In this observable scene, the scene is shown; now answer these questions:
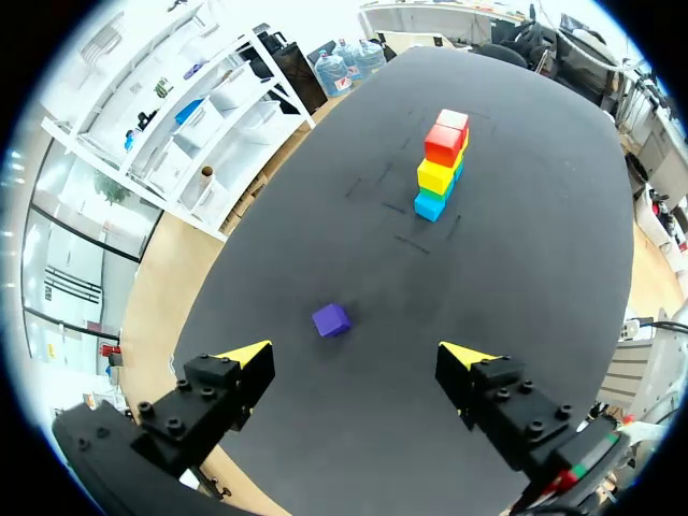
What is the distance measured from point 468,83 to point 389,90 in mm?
192

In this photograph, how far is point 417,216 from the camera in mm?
293

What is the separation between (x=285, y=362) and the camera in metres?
0.288

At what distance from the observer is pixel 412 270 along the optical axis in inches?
10.78

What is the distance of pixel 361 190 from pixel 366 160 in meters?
0.063

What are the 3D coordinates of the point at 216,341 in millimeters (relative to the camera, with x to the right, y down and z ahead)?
(-250, 143, 339)

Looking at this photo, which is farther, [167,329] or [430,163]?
[167,329]

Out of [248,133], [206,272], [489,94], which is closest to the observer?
[489,94]

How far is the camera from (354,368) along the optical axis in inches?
10.18

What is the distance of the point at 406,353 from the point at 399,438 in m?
0.114

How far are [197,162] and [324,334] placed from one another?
54.43 inches

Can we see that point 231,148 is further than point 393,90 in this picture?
Yes

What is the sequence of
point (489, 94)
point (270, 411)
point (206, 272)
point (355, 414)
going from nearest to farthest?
1. point (355, 414)
2. point (270, 411)
3. point (489, 94)
4. point (206, 272)

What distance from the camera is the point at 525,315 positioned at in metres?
0.210

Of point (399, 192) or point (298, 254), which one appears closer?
point (399, 192)

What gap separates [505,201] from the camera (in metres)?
0.257

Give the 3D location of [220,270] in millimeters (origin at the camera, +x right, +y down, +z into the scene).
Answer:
(-256, 15, 382)

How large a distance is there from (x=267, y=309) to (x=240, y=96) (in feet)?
4.736

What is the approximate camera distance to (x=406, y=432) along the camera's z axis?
0.695ft

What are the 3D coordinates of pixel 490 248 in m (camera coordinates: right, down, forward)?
(0.172, -0.017, 0.248)

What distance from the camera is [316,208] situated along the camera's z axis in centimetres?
35.0

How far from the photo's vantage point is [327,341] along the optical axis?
0.280 m

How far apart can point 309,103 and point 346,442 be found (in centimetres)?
212.9
